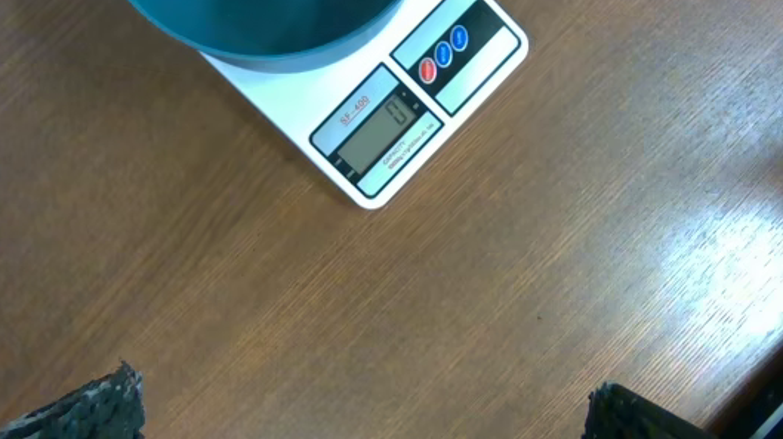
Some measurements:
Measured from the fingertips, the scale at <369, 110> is 23.3cm away.
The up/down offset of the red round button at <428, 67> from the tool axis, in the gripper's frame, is 3.5cm up.
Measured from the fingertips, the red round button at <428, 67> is 25.1cm away.
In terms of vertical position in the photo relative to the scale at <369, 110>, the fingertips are further down.
